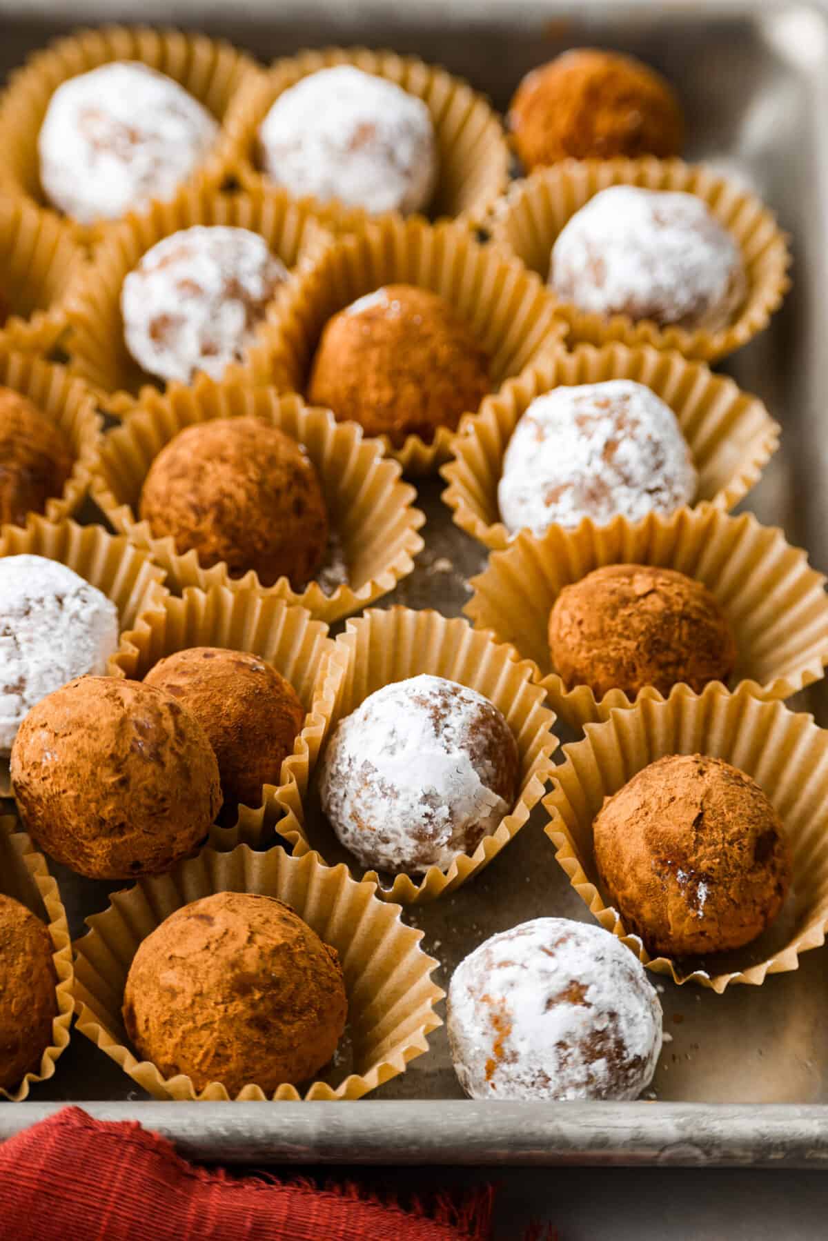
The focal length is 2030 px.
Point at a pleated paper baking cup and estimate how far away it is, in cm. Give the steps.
Pixel: (328, 912)
Opposite edges: (77, 944), (439, 992)
Size in pixels = √((439 − 77)² + (992 − 944)²) = 365 px
Actual size ≈ 5.1 cm
Depth = focal length × actual size / size in pixels = 2030 × 5.1 / 365 = 28.4 cm
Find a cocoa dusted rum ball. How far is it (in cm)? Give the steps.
Pixel: (234, 994)
Opposite edges: (128, 981), (346, 1006)
Size in pixels = √((346 − 128)² + (1006 − 981)²) = 219 px
Actual size ≈ 2.8 cm
Depth = focal length × actual size / size in pixels = 2030 × 2.8 / 219 = 26.0 cm
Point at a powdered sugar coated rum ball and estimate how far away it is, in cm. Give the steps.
Pixel: (554, 1015)
Opposite edges: (450, 1010), (661, 1023)
Size in pixels = √((661 − 450)² + (1023 − 1010)²) = 211 px
Actual size ≈ 2.8 cm
Depth = focal length × actual size / size in pixels = 2030 × 2.8 / 211 = 26.9 cm
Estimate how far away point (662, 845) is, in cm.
28.1
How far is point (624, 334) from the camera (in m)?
0.365
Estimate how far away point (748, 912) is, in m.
0.282
